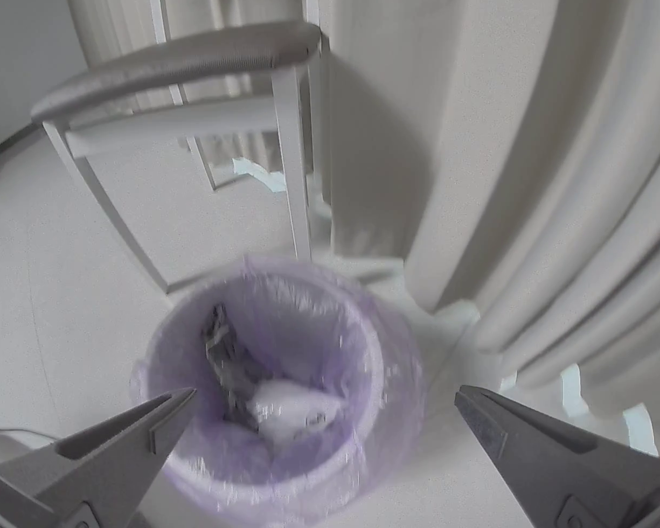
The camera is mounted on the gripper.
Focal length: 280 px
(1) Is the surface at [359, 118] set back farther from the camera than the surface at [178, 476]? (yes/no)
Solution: Yes.
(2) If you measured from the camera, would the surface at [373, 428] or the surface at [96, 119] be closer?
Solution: The surface at [373, 428].
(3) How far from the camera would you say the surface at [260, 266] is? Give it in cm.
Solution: 30.7cm.
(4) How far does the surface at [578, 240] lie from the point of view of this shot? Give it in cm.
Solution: 23.3cm.
